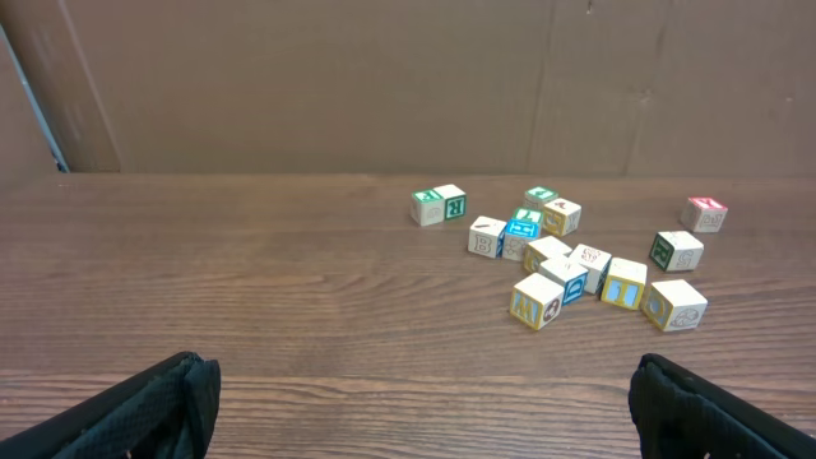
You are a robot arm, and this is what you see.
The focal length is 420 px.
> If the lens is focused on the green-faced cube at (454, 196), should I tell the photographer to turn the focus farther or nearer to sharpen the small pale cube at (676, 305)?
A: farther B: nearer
B
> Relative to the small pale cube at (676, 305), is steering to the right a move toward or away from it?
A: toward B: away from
A
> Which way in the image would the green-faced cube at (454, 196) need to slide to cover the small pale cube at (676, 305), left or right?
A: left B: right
B
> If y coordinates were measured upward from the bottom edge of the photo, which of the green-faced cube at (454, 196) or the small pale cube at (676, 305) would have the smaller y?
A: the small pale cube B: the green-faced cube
A
